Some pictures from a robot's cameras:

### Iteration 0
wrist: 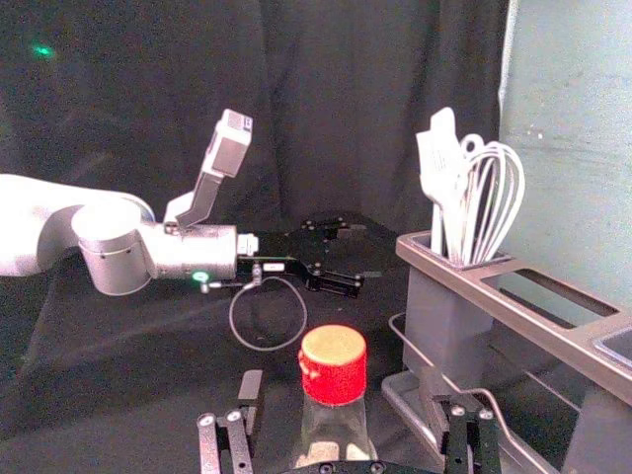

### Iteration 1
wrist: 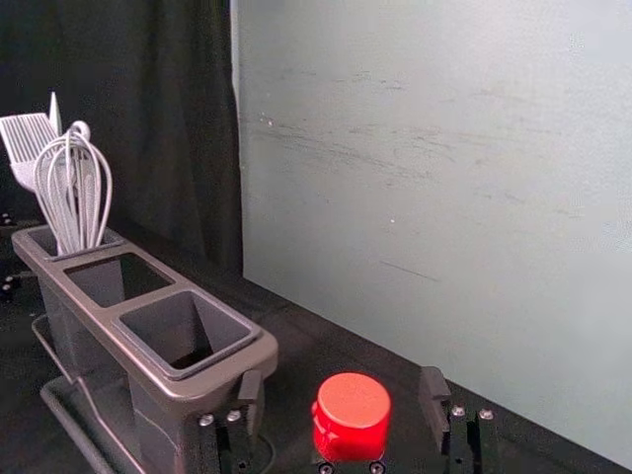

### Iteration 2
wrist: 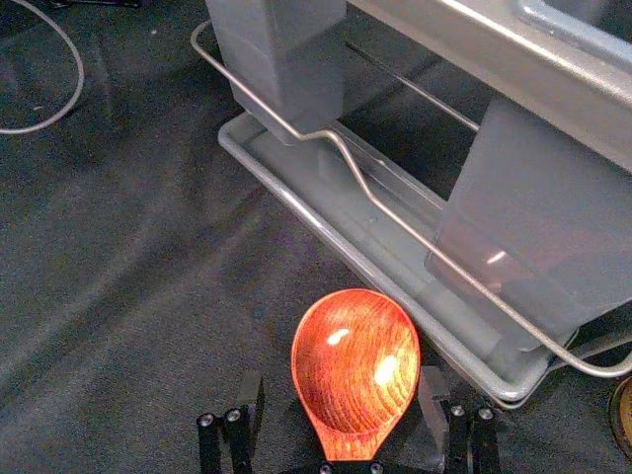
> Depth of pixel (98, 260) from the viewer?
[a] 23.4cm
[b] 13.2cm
[a] 23.4cm
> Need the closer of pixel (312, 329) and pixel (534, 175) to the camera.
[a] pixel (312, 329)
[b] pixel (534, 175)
[b] pixel (534, 175)
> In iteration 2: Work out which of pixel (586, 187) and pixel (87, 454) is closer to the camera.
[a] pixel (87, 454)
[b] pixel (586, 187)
[b] pixel (586, 187)
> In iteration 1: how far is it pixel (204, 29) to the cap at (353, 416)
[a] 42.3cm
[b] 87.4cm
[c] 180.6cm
[b] 87.4cm
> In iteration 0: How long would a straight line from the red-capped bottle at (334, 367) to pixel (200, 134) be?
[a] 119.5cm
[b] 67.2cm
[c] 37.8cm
[b] 67.2cm
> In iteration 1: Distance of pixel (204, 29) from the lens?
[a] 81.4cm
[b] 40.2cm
[a] 81.4cm
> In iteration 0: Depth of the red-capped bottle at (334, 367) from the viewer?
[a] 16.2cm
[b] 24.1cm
[a] 16.2cm
